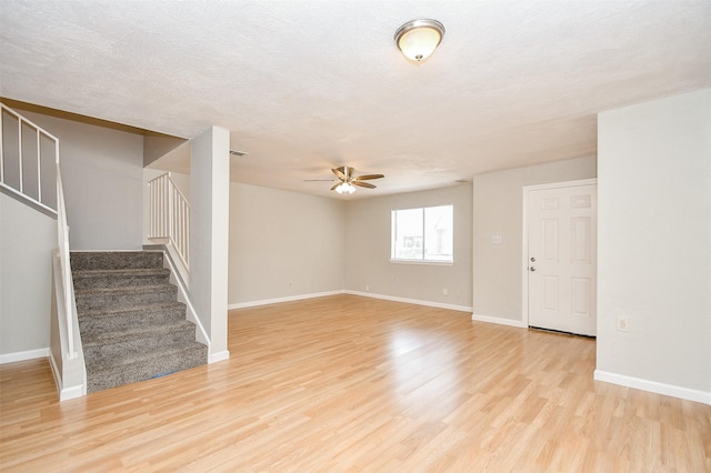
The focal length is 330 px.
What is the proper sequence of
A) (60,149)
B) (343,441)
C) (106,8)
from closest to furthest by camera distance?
(106,8)
(343,441)
(60,149)

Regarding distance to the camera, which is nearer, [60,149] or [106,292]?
[106,292]

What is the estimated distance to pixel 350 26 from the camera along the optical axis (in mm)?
1822

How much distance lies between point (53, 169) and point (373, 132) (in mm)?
4471

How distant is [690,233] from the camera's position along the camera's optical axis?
2.68 metres

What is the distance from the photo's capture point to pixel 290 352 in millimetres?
3807

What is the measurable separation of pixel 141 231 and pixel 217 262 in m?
2.74

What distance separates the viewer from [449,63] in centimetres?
220

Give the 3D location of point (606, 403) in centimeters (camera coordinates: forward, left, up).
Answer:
(261, -201, -134)

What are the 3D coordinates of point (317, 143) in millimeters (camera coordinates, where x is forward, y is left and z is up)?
(3957, 466, 1128)

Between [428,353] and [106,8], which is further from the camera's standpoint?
[428,353]

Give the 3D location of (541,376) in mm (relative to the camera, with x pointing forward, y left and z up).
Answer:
(3146, -1799, -1359)

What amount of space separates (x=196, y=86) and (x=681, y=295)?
14.1 ft

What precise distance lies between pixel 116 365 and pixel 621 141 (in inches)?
197

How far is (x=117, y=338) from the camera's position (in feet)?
10.4

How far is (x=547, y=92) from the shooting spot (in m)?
2.62

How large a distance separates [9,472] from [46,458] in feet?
0.49

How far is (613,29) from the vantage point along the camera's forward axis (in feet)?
6.06

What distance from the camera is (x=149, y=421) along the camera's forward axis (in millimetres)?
2301

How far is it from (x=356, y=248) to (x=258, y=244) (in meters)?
2.60

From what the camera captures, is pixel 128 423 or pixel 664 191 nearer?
pixel 128 423

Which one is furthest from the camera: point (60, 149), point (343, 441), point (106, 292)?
point (60, 149)

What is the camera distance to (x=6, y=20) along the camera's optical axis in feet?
5.87
